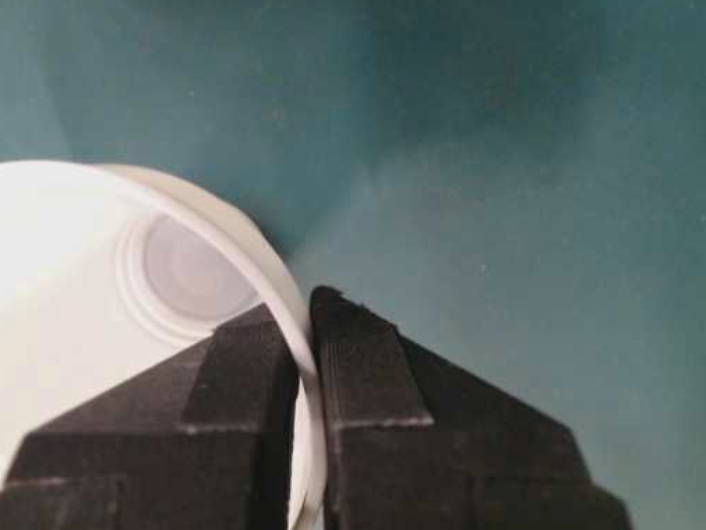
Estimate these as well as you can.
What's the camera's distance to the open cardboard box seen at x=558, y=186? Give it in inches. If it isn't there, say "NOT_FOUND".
NOT_FOUND
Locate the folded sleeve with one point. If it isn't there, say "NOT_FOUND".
NOT_FOUND
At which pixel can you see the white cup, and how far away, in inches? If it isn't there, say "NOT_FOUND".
x=36, y=318, 6.4 inches
